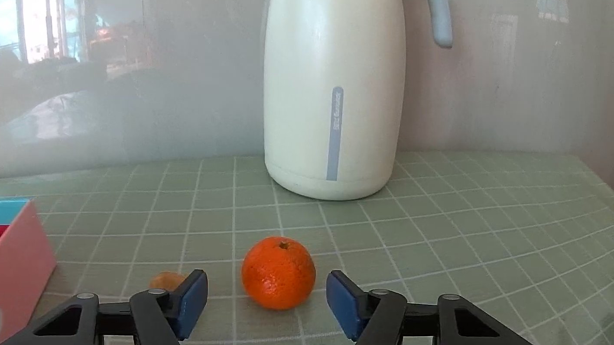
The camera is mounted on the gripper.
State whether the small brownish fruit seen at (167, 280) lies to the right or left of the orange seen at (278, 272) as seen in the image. left
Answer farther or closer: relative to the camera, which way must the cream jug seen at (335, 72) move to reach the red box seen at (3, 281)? closer
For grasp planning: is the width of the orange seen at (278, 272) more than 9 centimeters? no
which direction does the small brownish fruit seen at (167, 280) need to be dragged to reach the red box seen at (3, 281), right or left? left
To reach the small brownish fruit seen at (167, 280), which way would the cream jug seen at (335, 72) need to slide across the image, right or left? left
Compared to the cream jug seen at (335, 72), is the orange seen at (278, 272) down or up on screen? down
